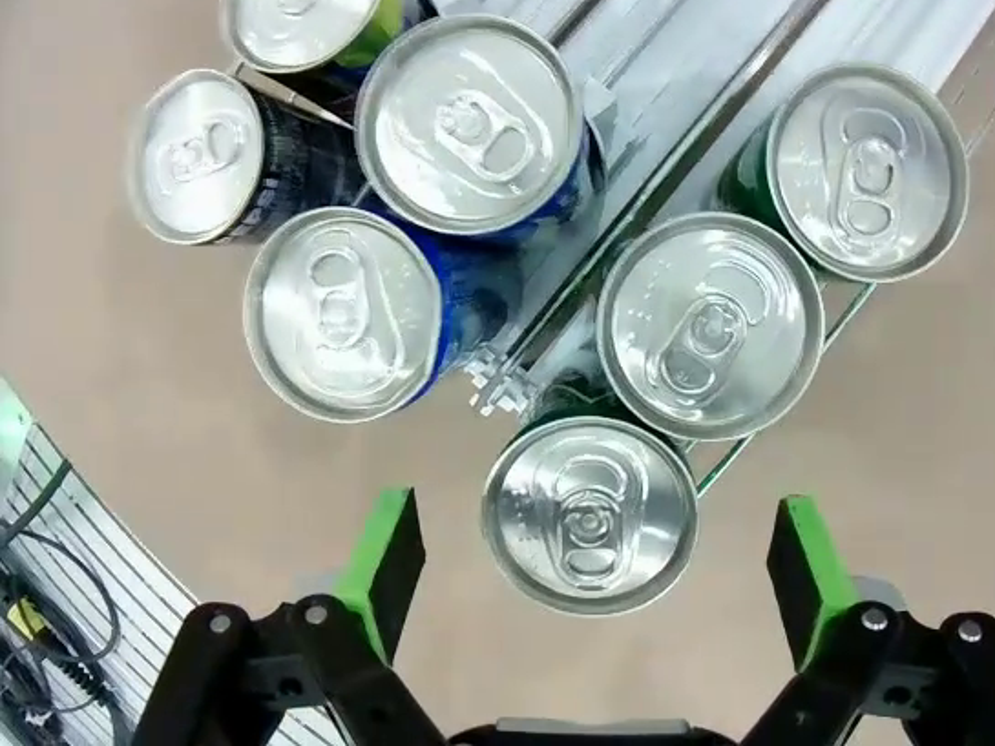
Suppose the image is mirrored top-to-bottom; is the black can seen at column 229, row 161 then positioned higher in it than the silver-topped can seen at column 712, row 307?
no
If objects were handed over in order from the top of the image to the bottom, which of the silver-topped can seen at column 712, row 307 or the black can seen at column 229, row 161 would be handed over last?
the silver-topped can
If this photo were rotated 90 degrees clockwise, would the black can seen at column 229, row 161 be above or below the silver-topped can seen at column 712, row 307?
above
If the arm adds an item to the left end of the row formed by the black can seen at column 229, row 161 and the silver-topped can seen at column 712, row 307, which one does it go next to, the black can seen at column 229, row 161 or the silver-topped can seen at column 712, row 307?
the black can
